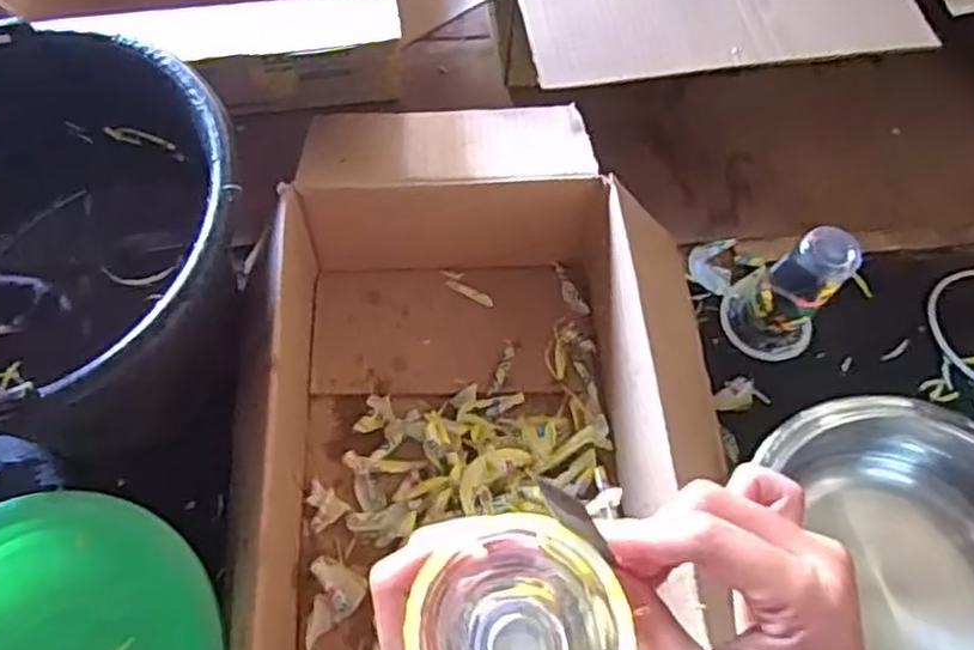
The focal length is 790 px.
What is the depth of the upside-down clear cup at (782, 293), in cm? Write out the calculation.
Edge pixels: (837, 227), (748, 356)
Real span: about 12.1 cm
Span in pixels = sqrt((837 - 748)^2 + (356 - 227)^2) = 157 px
Distance = focal length * real span / span in pixels = 790 * 12.1 / 157 = 60.9 cm
